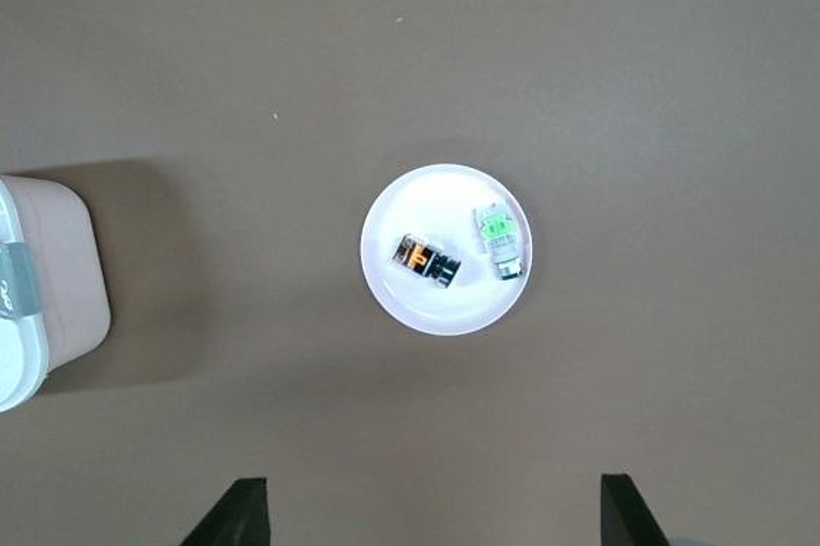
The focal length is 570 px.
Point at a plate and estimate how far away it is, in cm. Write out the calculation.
Location: (430, 205)
Endpoints: (360, 249), (531, 249)
Apparent span = 531 - 360 = 171 px
Actual span ≈ 18.4 cm
Distance from the camera = focal length · actual span / apparent span = 570 · 18.4 / 171 = 61.3 cm
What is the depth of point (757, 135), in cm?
59.2
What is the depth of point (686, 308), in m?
0.623
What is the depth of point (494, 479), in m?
0.662
